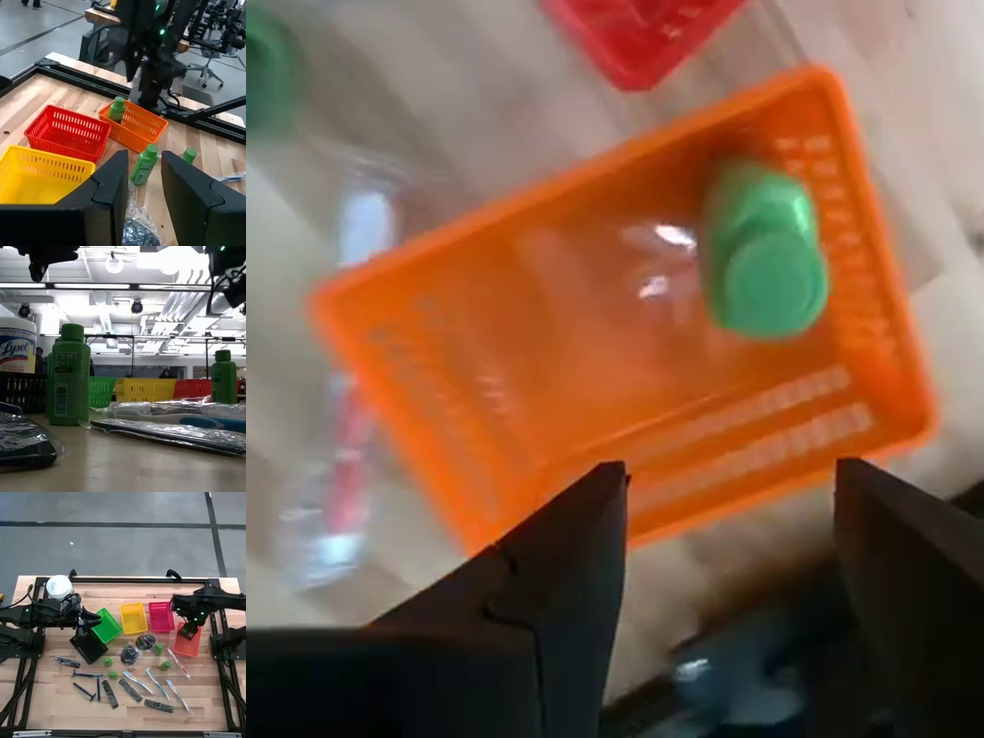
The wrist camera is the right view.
Prompt: Are the gripper and the orange basket near <731, 437> aligned to within 0.02 m?
Response: No.

Prompt: What is the projected distance from the fingertips to the orange basket near <731, 437> along the approach direction in m? Tell me briefly.
Response: Still 0.121 m.

